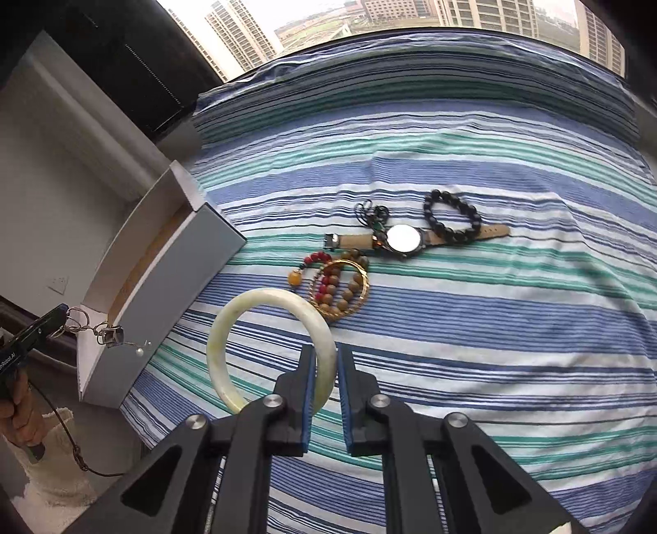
- So how far away from us is the point at (x=378, y=372) in this picture? (in centimeters) Answer in JSON.
- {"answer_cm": 22.9}
- From where this photo was taken, how far away is the point at (x=228, y=226)? (in centimeters) Answer in JSON.
- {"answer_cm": 33.4}
- Range to the point at (x=440, y=245)? (in centimeters) Answer in JSON.
- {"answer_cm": 25.5}
- Could you tell me how far apart the point at (x=228, y=226) and the point at (x=145, y=224) really are? (in centimeters) Answer in JSON.
- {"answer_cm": 33.9}
